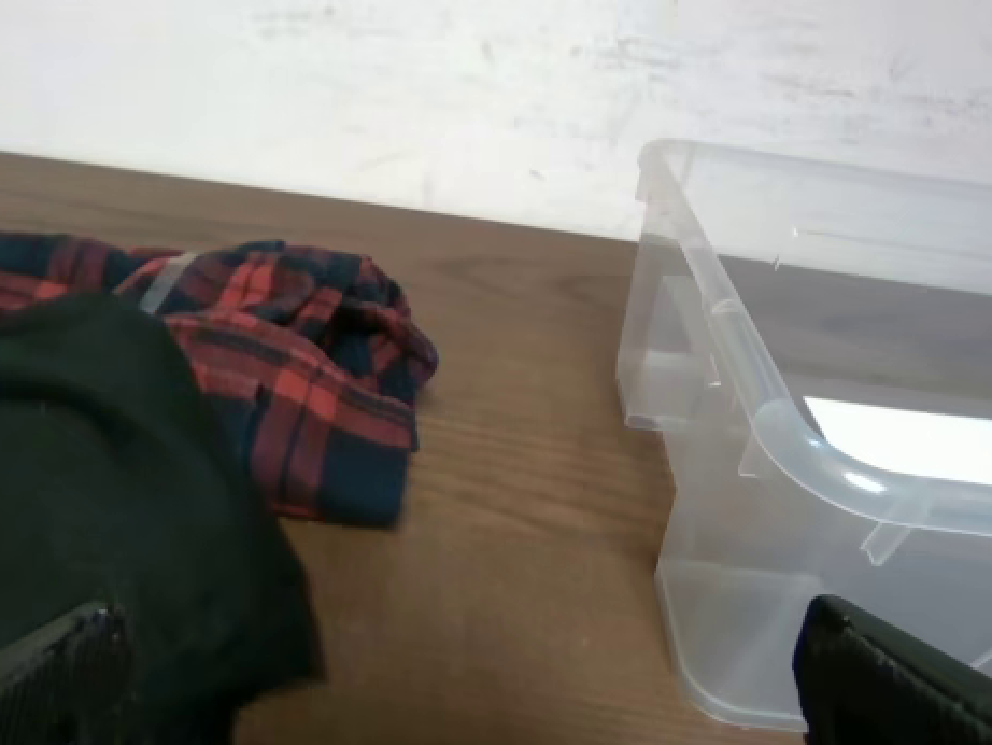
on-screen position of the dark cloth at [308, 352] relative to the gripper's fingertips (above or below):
above
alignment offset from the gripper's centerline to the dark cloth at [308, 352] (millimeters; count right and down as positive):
[-63, 50]
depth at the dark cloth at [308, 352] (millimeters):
311
